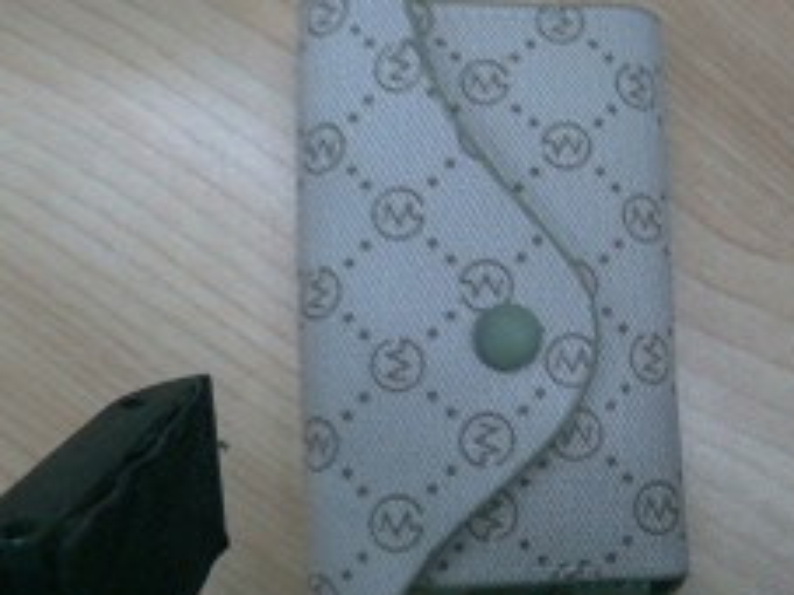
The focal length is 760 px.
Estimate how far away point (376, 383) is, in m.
0.117
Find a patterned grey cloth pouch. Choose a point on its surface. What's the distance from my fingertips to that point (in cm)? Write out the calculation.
Where the fingertips would meet: pixel (520, 422), depth ≈ 11.2 cm
Patterned grey cloth pouch: pixel (491, 400), depth ≈ 11.3 cm
Ahead = object depth − fingertip depth = 11.3 − 11.2 = 0.1 cm
Right of the fingertips ≈ -0.4 cm
Down from the fingertips ≈ -0.3 cm
Distance = √(ahead² + right² + down²) = √(0.1² + (-0.4)² + (-0.3)²) = 0.5 cm
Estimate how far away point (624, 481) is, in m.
0.121
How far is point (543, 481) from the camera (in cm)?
11.9
